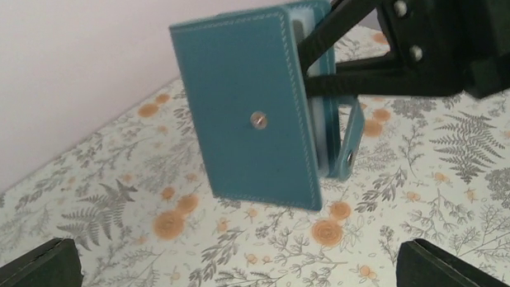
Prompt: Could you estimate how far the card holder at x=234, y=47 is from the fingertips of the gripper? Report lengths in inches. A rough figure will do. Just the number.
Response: 4

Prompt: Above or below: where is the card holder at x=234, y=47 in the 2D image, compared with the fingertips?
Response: above

